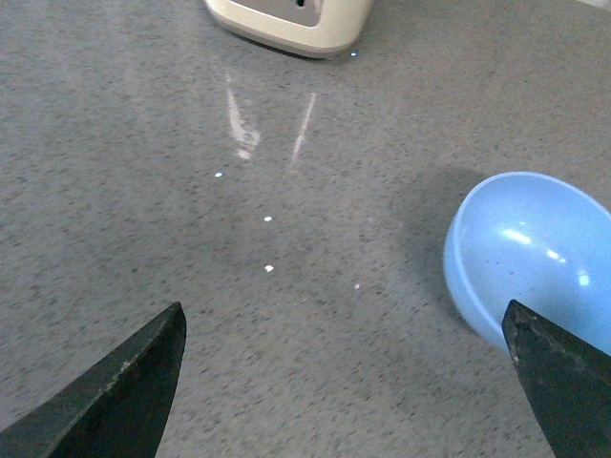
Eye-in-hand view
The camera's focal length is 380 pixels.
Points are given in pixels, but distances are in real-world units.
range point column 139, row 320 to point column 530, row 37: 20.4 inches.
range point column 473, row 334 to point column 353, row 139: 7.3 inches.
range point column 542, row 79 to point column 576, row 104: 1.7 inches.
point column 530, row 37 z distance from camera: 17.7 inches.
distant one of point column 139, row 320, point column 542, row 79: Point column 542, row 79.
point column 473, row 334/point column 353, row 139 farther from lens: Point column 353, row 139.
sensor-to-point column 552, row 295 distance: 11.1 inches.
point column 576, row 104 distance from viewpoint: 16.0 inches.
